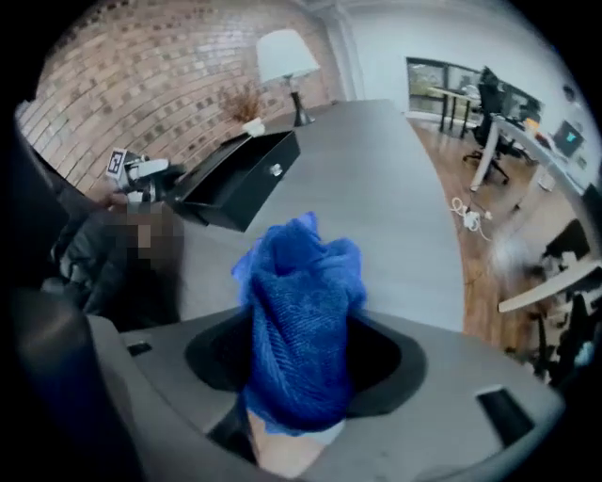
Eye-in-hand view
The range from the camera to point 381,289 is 14.1 cm.
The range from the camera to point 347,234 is 18.6 cm.
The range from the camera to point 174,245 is 31.4 cm.
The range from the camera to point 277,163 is 28.9 cm.
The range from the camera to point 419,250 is 14.6 cm.
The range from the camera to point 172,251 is 30.1 cm.
